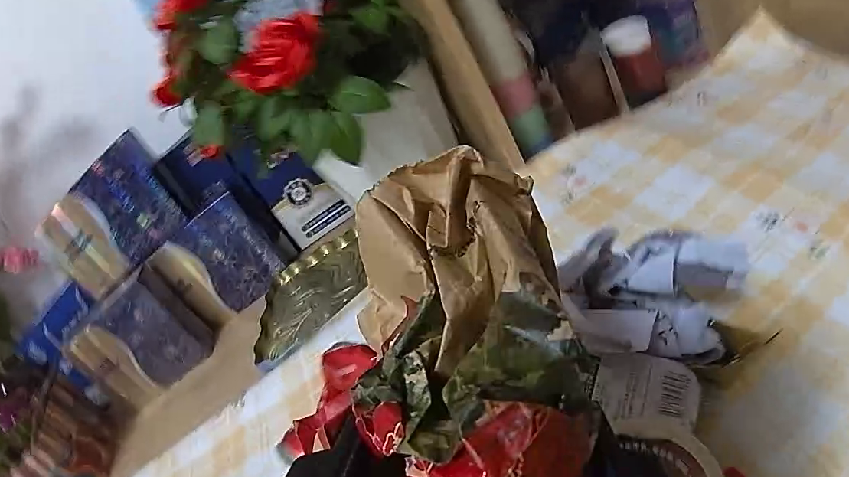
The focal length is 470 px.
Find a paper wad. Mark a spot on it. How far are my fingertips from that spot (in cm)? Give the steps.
Where the fingertips would meet: pixel (472, 413), depth ≈ 13.1 cm
Paper wad: pixel (478, 411), depth ≈ 8.9 cm
Forward = object depth − fingertip depth = 8.9 − 13.1 = -4.2 cm
Right of the fingertips ≈ 0.1 cm
Down from the fingertips ≈ -1.1 cm
Total distance = √(forward² + right² + down²) = √((-4.2)² + 0.1² + (-1.1)²) = 4.3 cm
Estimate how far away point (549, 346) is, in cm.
9.7
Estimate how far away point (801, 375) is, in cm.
21.2
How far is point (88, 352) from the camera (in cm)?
53.5
